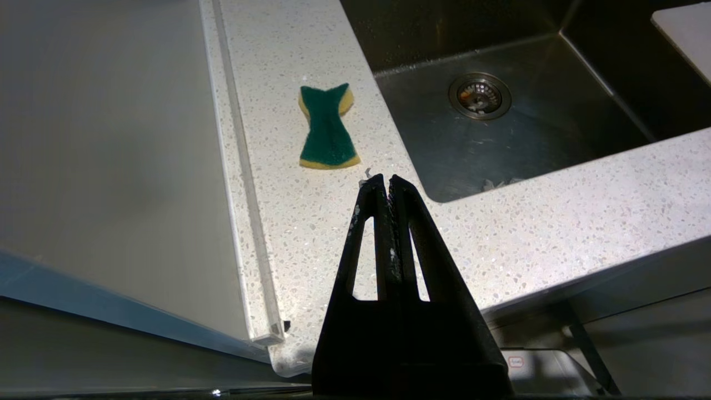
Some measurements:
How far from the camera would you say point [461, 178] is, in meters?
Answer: Approx. 0.592 meters.
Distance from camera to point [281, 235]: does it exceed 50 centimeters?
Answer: Nope.
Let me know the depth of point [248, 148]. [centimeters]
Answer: Approx. 33.2 centimeters.
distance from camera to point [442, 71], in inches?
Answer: Approx. 27.6 inches.
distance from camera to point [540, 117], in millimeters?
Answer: Approx. 645 millimeters.
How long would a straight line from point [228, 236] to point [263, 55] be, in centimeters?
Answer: Approx. 21.2 centimeters.
